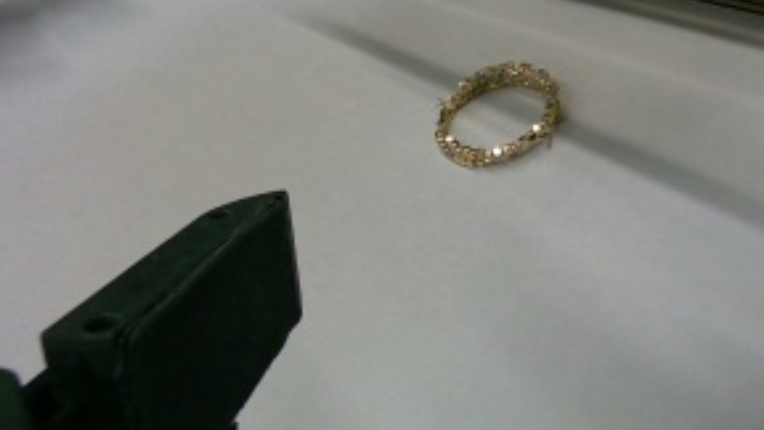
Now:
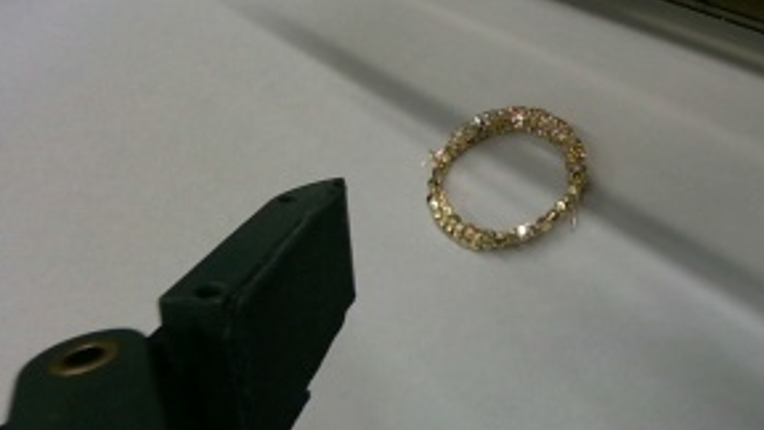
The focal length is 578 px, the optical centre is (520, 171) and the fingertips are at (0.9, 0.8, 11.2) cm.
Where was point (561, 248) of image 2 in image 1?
[538, 161]
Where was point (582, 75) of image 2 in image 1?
[564, 42]
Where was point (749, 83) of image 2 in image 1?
[700, 40]
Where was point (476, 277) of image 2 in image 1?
[469, 185]
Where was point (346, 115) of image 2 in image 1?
[375, 84]
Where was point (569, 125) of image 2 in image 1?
[548, 73]
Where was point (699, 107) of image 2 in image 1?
[657, 59]
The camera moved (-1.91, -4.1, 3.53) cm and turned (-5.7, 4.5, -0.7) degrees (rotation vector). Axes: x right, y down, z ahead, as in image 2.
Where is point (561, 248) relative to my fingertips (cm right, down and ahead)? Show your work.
Match in image 1: (538, 161)
Lens distortion: small
Corrected for the turn = (538, 161) rotated by (5.7, -4.5, 0.7) degrees = (493, 103)
Shift in y = 103 − 248 = -145 px
Pixels from centre = 103 − 171 = -68 px
Depth = (focal length × move down − pixels from centre × move ahead) / shift = (578 × (-4.1) − (-68) × 3.53) / (-145) = (-2369.8 − (-240.04)) / (-145) = -2129.76 / (-145) = 14.7 cm
Right of the camera = (x − centre x) × depth / focal length = (561 − 520) × 14.7 / 578 = 1.0 cm
Down from the camera = (y − centre y) × depth / focal length = (248 − 171) × 14.7 / 578 = 2.0 cm
From the fingertips = (right, down, depth) − fingertips = (1.0, 2.0, 14.7) − (0.9, 0.8, 11.2) = (0.1, 1.2, 3.5) cm
Between the fingers? no
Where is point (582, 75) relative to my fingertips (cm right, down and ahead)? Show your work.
Match in image 1: (564, 42)
Lens distortion: small
Corrected for the turn = (564, 42) rotated by (5.7, -4.5, 0.7) degrees = (521, -19)
Shift in y = -19 − 75 = -94 px
Pixels from centre = -19 − 171 = -190 px
Depth = (focal length × move down − pixels from centre × move ahead) / shift = (578 × (-4.1) − (-190) × 3.53) / (-94) = (-2369.8 − (-670.7)) / (-94) = -1699.1 / (-94) = 18.1 cm
Right of the camera = (x − centre x) × depth / focal length = (582 − 520) × 18.1 / 578 = 1.9 cm
Down from the camera = (y − centre y) × depth / focal length = (75 − 171) × 18.1 / 578 = -3.0 cm
From the fingertips = (right, down, depth) − fingertips = (1.9, -3.0, 18.1) − (0.9, 0.8, 11.2) = (1.0, -3.8, 6.9) cm
Between the fingers? no
